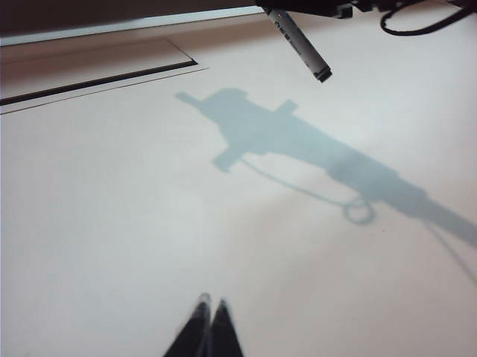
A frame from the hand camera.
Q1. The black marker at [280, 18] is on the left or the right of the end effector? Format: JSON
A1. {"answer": "right"}

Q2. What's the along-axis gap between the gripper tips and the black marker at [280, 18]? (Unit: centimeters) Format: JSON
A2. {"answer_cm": 28.7}

